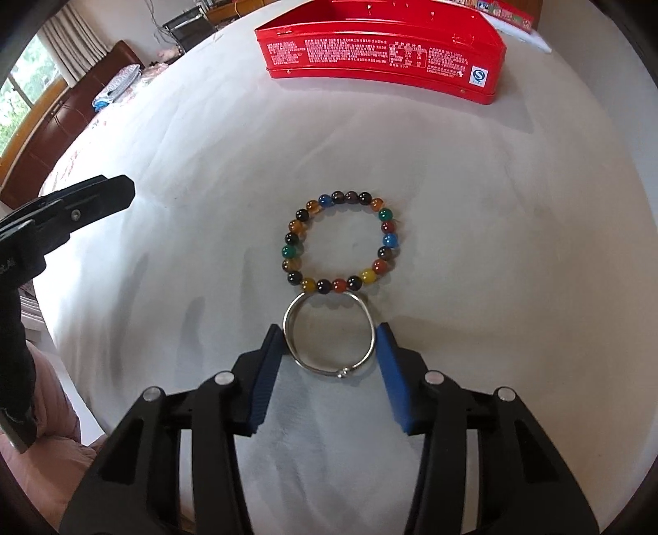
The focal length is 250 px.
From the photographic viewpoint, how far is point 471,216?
0.446 ft

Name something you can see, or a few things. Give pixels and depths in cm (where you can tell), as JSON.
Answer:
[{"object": "bead bracelet", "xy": [340, 242]}, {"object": "sheet", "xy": [494, 247], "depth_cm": 12.8}]

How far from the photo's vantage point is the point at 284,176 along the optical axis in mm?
164

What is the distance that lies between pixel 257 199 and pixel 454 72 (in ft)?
0.680

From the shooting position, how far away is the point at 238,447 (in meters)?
0.109

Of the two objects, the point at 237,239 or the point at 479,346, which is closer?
the point at 479,346

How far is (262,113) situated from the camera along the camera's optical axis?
19.8 cm

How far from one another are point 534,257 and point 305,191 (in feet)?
0.510

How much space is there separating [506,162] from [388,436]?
20.1 centimetres

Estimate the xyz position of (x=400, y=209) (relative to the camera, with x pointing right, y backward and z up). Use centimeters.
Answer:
(4.2, -14.4, 3.6)

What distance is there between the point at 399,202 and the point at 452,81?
0.498ft

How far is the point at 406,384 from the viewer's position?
7.5 centimetres

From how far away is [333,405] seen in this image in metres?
0.113

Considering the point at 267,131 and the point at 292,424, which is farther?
the point at 267,131

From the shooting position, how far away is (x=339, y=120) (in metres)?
0.178

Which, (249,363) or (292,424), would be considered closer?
(249,363)

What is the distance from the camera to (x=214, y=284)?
14.4 cm

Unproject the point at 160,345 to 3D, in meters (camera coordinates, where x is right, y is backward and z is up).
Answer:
(-0.113, -0.135, -0.050)
